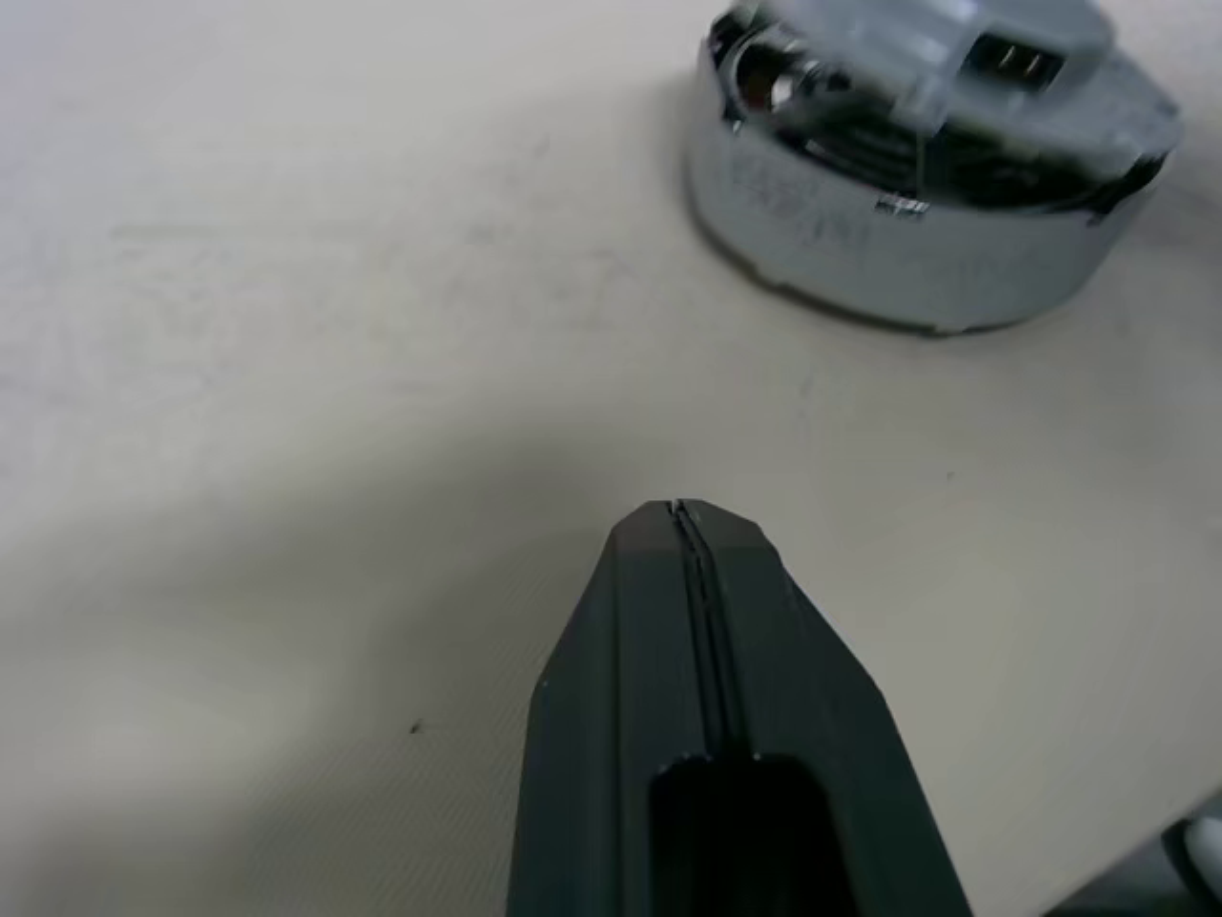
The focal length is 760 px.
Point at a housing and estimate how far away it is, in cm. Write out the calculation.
Pixel: (917, 230)
Endpoints: (686, 167), (1161, 167)
Apparent size = 1161 − 686 = 475 px
True size ≈ 8.6 cm
Distance from the camera = focal length × true size ÷ apparent size = 760 × 8.6 ÷ 475 = 13.8 cm
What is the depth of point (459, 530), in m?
0.107
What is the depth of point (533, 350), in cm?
13.3
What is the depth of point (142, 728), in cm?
8.8
